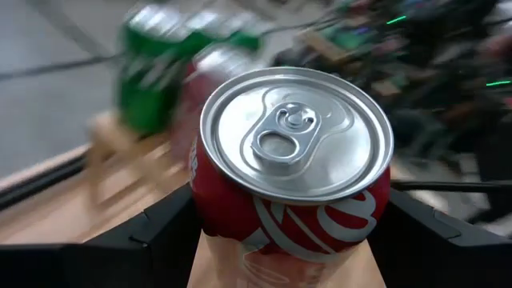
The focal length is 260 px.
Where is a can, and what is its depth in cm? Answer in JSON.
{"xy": [292, 150], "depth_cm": 7.0}
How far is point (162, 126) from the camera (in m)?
0.290
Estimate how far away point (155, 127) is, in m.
0.285
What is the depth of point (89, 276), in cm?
4.2
